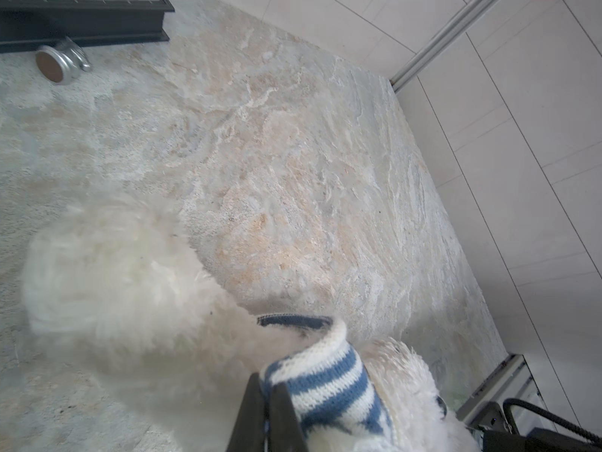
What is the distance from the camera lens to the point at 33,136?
0.198m

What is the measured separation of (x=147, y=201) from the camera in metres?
0.239

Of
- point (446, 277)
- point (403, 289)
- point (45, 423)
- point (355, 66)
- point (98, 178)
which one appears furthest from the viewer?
point (355, 66)

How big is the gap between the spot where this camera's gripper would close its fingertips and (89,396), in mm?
172

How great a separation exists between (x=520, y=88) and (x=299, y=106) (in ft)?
1.693

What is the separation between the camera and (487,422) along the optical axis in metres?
0.426

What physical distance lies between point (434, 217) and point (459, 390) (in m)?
0.331

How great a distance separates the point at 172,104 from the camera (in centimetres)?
30.2

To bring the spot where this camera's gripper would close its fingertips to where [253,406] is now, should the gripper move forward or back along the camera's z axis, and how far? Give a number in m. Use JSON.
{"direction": "back", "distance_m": 0.020}

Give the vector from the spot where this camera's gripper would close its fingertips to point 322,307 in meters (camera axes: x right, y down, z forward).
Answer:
(0.040, 0.045, 0.241)

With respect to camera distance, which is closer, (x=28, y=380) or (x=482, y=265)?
(x=28, y=380)

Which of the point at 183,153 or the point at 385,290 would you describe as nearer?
the point at 183,153

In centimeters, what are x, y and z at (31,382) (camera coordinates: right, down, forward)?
(-18.7, 10.1, 14.5)

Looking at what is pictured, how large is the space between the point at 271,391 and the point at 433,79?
88.2cm

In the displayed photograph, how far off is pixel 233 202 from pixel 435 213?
0.522 meters

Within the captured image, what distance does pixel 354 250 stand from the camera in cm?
41.4

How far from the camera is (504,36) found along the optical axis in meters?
0.664

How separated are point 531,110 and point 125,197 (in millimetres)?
799

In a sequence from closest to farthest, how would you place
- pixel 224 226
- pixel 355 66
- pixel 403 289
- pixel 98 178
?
pixel 98 178 < pixel 224 226 < pixel 403 289 < pixel 355 66

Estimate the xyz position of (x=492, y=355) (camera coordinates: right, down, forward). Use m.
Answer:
(0.387, 0.249, 0.565)

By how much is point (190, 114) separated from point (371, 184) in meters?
0.348

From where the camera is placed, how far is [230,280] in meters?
0.264

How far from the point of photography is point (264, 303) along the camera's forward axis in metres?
0.280

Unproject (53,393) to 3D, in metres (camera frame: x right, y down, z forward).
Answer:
(-0.175, 0.111, 0.150)

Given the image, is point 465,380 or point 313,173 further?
point 465,380

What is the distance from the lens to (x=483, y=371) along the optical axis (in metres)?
0.519

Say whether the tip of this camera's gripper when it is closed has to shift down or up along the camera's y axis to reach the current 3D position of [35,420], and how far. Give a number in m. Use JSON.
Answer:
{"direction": "down", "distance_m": 0.067}
